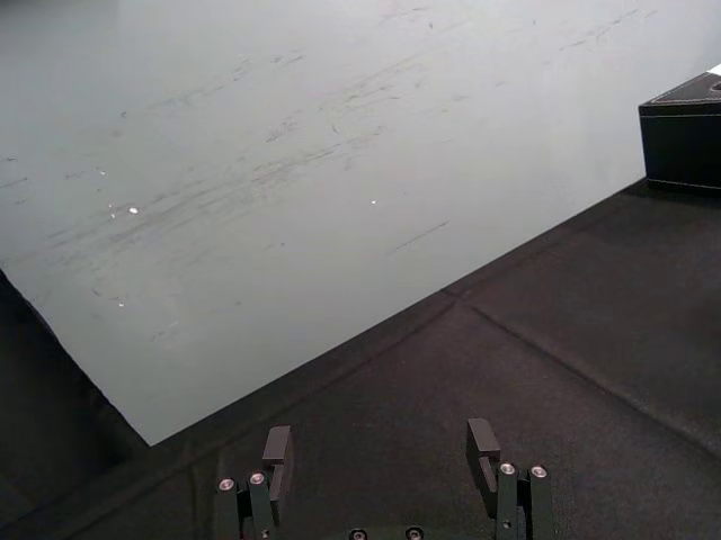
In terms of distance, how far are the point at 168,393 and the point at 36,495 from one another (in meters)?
0.20

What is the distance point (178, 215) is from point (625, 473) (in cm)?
59.3

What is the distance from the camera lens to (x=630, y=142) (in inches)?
32.93

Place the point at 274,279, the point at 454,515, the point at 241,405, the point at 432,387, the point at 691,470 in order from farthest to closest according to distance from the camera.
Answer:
the point at 274,279 → the point at 241,405 → the point at 432,387 → the point at 454,515 → the point at 691,470

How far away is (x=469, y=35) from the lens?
67.6 centimetres

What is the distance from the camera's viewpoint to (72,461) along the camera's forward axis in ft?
1.99

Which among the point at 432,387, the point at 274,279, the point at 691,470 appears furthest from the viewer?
the point at 274,279

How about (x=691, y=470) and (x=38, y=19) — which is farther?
(x=38, y=19)

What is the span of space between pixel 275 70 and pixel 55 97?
284 millimetres

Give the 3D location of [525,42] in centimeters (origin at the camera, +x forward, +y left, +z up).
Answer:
(70.7, -25.7, 36.4)

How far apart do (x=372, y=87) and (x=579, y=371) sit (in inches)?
19.20

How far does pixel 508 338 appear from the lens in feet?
1.51

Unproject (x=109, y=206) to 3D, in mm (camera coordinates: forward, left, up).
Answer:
(608, 349, 88)

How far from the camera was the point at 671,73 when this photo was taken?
81.6 centimetres

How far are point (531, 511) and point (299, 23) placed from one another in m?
0.65

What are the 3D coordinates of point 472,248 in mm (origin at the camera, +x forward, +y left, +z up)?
(793, -192, 39)

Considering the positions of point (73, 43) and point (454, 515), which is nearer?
point (454, 515)

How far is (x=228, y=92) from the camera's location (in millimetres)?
607

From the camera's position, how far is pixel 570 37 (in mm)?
728

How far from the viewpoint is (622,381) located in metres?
0.34

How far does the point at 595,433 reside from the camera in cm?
31.2

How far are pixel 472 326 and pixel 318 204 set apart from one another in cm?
31.2

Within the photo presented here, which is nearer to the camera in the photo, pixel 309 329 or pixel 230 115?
pixel 230 115
